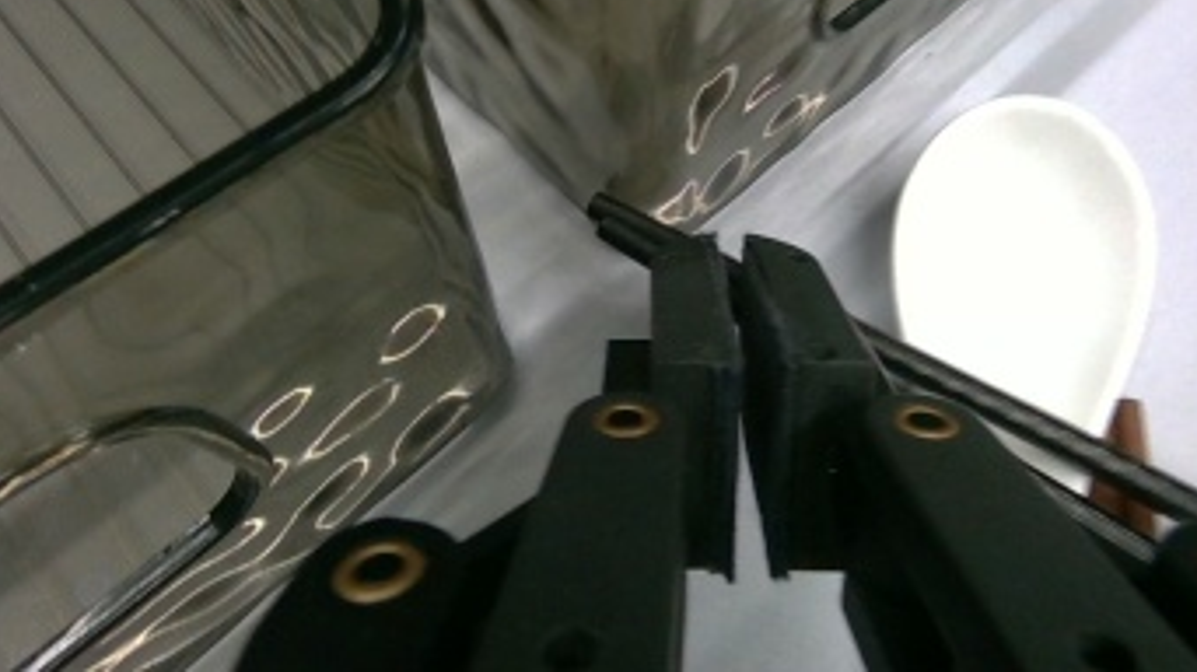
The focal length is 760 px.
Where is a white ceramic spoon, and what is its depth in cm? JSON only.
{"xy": [1023, 225], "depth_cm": 12.3}
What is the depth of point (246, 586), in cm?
9.8
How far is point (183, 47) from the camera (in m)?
0.152
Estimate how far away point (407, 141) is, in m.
0.064
